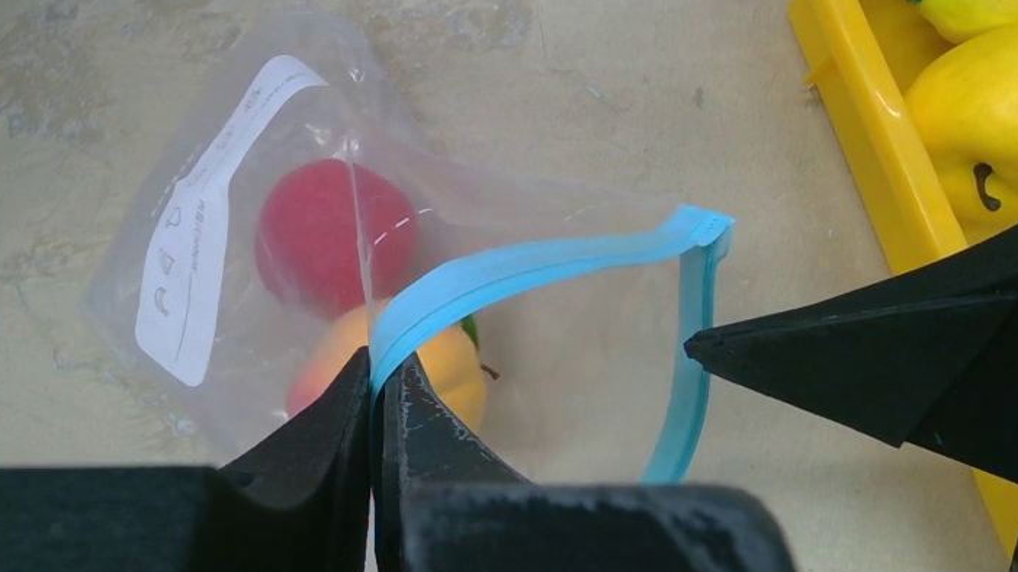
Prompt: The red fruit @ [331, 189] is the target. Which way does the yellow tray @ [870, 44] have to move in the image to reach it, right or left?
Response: left

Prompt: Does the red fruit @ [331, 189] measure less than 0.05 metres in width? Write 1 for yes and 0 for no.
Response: 0

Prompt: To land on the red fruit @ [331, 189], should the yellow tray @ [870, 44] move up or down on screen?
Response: down

